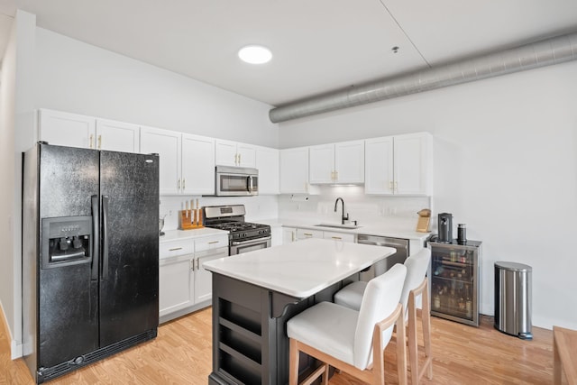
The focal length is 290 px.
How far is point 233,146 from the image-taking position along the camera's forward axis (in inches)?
168

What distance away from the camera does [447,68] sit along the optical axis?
342cm

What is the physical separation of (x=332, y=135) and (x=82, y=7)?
352 cm

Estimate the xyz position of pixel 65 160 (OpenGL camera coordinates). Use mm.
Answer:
(-1774, 258, -2275)

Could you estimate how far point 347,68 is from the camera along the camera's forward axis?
3.75m

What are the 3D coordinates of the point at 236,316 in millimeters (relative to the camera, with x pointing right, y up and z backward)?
(-352, -839, -1943)

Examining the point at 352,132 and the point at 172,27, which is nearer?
the point at 172,27

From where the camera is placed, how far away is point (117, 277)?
254cm

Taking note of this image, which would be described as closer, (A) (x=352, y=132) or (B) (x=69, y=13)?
(B) (x=69, y=13)

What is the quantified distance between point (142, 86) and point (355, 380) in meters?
3.93

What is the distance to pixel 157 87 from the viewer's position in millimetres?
3758

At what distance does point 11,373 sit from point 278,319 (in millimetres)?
2336

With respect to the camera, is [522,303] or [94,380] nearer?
[94,380]

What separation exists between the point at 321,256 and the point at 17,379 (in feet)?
8.40

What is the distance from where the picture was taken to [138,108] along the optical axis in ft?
11.8

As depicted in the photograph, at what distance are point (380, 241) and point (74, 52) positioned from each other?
412 centimetres

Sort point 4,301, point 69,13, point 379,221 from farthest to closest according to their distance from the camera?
1. point 379,221
2. point 4,301
3. point 69,13

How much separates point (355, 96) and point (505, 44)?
1.76 metres

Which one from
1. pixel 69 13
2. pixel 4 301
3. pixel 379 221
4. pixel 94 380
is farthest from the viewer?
pixel 379 221

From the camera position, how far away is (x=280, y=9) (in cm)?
253

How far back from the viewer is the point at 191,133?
408 cm

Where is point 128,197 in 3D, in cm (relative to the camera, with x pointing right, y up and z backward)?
(-146, -5, -262)

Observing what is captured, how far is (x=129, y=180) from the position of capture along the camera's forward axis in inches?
103
